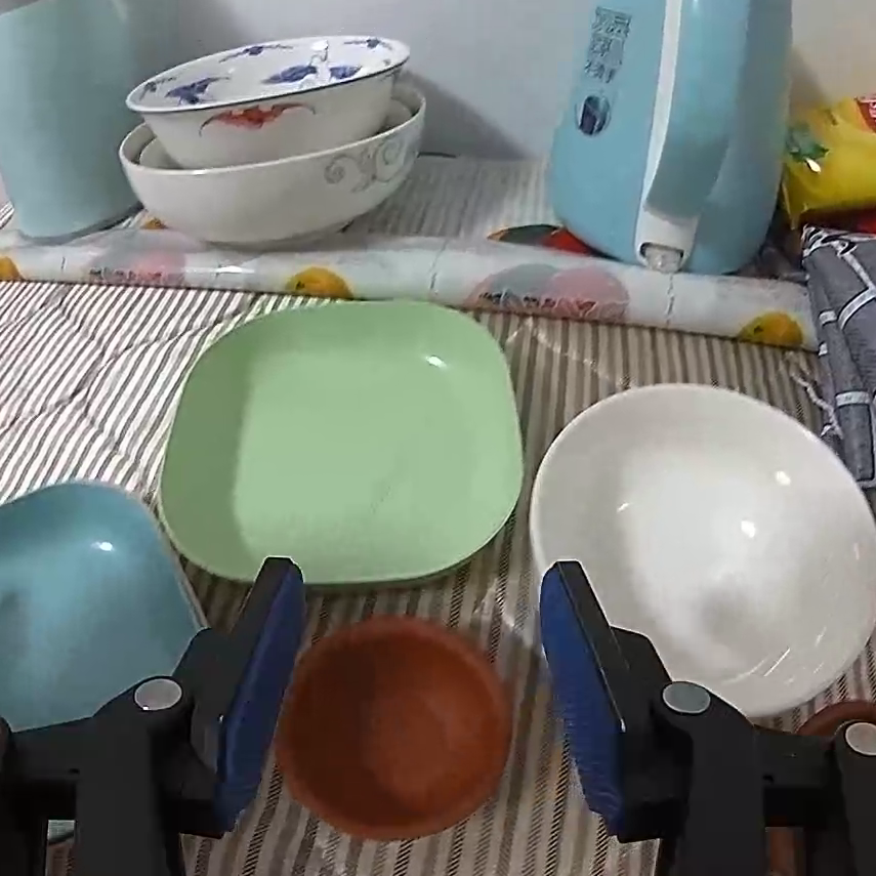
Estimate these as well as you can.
<question>Looking at the picture, what's the actual width of the green plate? [inches]</question>
<answer>approx. 5.7 in</answer>
<question>What depth would a depth sensor at the camera report for the green plate? [inches]</question>
<answer>approx. 11.0 in</answer>
<question>Estimate the camera's range to the small brown bowl located at (782,847). [inches]</question>
<answer>approx. 5.5 in</answer>
<question>At what distance from the camera does the blue kettle located at (663,172) appear? [inches]</question>
<answer>approx. 10.2 in</answer>
